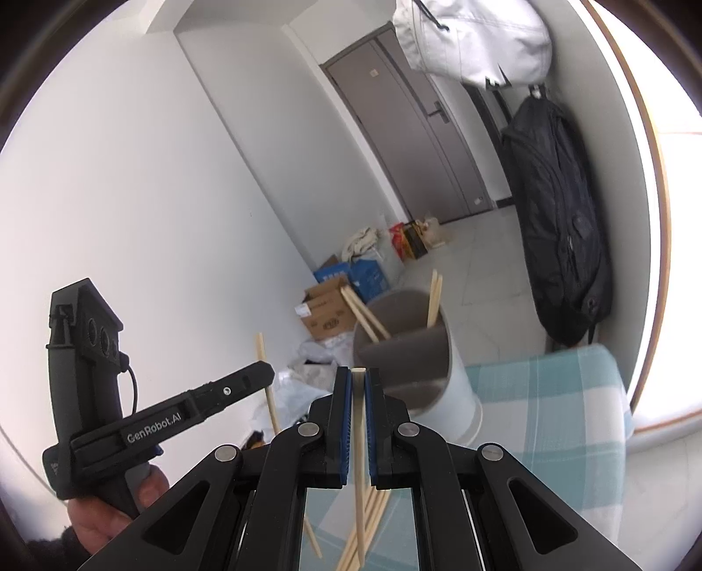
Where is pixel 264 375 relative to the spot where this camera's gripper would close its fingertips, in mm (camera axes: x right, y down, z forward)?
(-66, 11, 42)

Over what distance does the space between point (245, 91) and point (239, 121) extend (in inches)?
12.53

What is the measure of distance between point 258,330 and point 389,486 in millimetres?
1196

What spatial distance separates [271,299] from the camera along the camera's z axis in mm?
1245

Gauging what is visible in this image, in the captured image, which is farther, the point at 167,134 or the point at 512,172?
the point at 167,134

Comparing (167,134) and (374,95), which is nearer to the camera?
(167,134)

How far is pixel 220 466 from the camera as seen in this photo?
2.29 inches

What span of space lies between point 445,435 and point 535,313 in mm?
895

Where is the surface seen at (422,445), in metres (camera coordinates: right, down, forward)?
(0.018, 0.040, 0.069)

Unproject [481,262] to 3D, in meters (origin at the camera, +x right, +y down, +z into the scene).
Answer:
(0.715, -0.254, 1.456)

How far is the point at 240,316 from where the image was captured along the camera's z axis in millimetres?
1105

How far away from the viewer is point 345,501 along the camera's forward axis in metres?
0.269

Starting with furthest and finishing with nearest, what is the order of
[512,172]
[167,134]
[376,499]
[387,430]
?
[167,134] > [512,172] > [376,499] > [387,430]

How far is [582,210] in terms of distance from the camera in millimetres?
284

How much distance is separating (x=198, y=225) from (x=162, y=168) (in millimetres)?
342

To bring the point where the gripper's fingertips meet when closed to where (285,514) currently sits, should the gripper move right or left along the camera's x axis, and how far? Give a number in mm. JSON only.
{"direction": "left", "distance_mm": 17}

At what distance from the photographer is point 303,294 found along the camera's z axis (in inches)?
55.35

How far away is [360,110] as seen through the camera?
2.011 metres

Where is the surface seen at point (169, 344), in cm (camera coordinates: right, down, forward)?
(-71.7, 14.5, 83.2)

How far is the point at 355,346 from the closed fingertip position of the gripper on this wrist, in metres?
0.166

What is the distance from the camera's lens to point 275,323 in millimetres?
1242

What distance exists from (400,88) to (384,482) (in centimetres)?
256.8

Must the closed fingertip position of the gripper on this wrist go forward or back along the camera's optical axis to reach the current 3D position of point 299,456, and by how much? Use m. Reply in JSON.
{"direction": "back", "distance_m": 0.063}

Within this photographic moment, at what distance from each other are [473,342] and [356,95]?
2314 millimetres

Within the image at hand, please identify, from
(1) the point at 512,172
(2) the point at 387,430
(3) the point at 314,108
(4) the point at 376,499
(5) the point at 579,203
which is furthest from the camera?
(3) the point at 314,108

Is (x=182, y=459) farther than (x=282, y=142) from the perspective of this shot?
No

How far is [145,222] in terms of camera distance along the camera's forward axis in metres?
0.786
